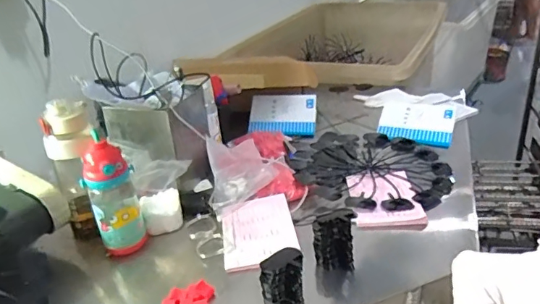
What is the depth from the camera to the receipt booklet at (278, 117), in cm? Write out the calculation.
Edges: (250, 112), (316, 115)
Actual size across the view ≈ 17.1 cm
Apparent size = √((316 - 250)² + (115 - 112)²) = 66 px
Focal length ≈ 470 px
Depth = focal length × actual size / apparent size = 470 × 17.1 / 66 = 121.8 cm
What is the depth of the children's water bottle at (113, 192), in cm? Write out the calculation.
Edges: (91, 129), (136, 251)
Actual size across the view ≈ 22.1 cm
Apparent size = √((136 - 91)² + (251 - 129)²) = 130 px
Depth = focal length × actual size / apparent size = 470 × 22.1 / 130 = 79.9 cm
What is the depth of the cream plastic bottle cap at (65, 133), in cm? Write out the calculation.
Edges: (65, 99), (65, 160)
Actual size across the view ≈ 10.4 cm
Apparent size = 160 - 99 = 61 px
Depth = focal length × actual size / apparent size = 470 × 10.4 / 61 = 80.1 cm
